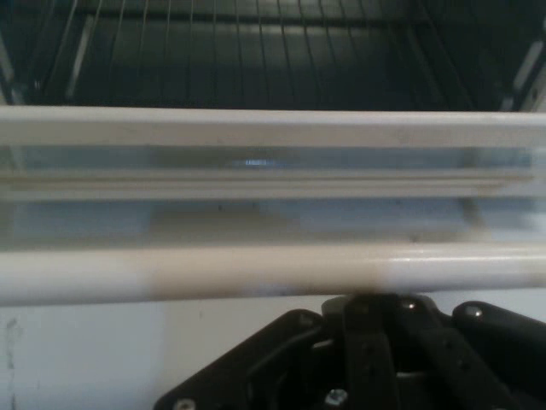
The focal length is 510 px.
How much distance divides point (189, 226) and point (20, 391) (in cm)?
16.3

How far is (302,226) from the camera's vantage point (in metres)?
0.428

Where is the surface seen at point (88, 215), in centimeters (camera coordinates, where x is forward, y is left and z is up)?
(41.8, 14.9, -0.9)

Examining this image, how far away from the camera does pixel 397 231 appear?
0.434 metres

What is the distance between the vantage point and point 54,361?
0.340m

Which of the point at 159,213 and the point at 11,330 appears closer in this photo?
the point at 11,330

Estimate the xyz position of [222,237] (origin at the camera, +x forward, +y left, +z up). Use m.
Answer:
(0.414, 0.041, -0.027)

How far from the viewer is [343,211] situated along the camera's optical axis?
0.443 m

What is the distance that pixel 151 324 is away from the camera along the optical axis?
14.24 inches

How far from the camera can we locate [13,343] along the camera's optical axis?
34.5 cm

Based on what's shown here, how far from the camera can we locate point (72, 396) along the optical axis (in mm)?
327

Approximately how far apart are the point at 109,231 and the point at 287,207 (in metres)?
0.146

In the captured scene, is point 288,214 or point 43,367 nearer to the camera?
point 43,367

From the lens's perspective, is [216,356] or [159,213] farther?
[159,213]

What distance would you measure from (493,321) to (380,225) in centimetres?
30.6

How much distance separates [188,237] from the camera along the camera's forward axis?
0.411m

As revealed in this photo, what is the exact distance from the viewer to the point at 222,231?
1.370 ft

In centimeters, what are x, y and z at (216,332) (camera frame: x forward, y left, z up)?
(36.1, 4.0, -9.0)

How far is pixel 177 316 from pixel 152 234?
3.00 inches

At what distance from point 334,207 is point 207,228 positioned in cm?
11.1

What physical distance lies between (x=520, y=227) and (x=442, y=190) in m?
0.078
